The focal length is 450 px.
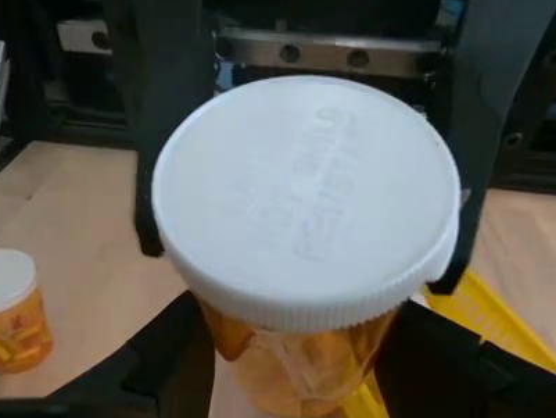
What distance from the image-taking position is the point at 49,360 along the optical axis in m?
0.274

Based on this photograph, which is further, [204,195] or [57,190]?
[57,190]

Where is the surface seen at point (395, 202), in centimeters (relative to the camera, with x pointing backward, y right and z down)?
(-6.2, 1.6, -0.1)

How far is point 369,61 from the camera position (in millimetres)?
132

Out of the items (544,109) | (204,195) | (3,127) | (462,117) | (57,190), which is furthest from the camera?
(3,127)

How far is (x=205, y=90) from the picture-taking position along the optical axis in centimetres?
11.1

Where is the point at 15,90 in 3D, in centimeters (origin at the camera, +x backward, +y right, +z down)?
(-45.7, -27.4, -12.3)

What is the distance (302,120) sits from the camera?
0.071m

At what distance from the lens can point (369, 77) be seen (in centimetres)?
13.8

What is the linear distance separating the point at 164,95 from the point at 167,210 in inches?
2.05

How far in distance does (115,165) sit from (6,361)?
0.813 feet

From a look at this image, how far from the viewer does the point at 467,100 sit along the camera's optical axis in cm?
10.0

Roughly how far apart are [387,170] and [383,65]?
0.252 ft

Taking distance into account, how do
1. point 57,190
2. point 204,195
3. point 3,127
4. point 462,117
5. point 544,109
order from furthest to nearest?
point 3,127, point 57,190, point 544,109, point 462,117, point 204,195

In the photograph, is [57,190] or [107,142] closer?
[57,190]

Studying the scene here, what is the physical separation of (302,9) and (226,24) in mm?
22

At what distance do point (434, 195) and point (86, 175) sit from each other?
0.439 m

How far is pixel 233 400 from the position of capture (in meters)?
0.265

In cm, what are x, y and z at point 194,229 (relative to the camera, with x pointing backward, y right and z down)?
(-6.0, -1.1, 0.3)

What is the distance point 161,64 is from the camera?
106 millimetres

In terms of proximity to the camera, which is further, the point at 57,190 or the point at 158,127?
the point at 57,190

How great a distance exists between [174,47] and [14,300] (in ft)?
0.641

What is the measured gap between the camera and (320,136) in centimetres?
6.9
